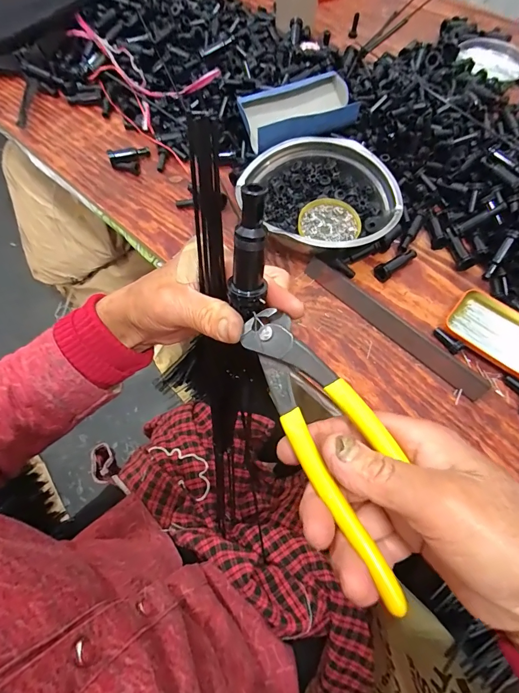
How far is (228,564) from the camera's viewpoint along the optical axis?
0.422 meters

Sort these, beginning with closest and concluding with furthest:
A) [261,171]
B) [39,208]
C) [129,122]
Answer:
[261,171], [129,122], [39,208]

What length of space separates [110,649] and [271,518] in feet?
1.314

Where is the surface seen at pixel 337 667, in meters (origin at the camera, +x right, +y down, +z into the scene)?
(0.098, 0.402, 0.461)

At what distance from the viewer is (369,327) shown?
1.569ft

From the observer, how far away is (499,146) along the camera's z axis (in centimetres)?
54.0

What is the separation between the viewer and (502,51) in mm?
746

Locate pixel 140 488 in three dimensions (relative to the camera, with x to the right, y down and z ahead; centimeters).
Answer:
(-16.8, 20.1, 52.1)

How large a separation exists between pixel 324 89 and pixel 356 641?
0.788 meters

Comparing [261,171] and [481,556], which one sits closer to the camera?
[481,556]

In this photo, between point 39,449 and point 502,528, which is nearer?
point 502,528

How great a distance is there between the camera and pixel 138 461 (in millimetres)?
563

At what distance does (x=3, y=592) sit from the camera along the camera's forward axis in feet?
0.623

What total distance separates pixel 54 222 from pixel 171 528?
80.6 cm

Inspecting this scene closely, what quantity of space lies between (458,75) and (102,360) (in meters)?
0.799

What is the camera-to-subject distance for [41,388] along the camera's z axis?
0.300m

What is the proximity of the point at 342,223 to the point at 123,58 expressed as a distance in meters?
0.528

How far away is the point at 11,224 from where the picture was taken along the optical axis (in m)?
1.640

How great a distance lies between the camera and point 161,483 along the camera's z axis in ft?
1.701

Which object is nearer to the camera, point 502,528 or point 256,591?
point 502,528

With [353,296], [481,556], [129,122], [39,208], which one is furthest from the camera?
[39,208]

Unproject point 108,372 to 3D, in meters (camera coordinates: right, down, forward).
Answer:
(-0.125, 0.021, 0.305)

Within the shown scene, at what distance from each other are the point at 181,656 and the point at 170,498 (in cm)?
28.2
